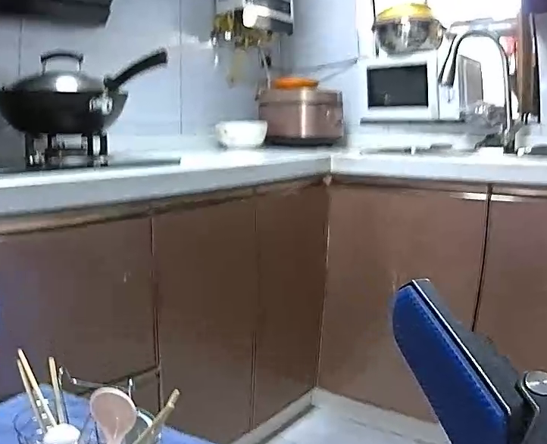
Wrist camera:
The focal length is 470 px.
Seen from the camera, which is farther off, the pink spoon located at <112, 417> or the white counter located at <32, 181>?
The white counter
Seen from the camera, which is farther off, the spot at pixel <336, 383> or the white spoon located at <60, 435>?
The spot at pixel <336, 383>
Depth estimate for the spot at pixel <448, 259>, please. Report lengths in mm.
1098 mm
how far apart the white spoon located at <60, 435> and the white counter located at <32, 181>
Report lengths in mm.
395 mm
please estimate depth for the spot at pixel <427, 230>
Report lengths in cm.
112.4 cm
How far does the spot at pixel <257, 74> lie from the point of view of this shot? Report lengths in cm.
182.9 cm
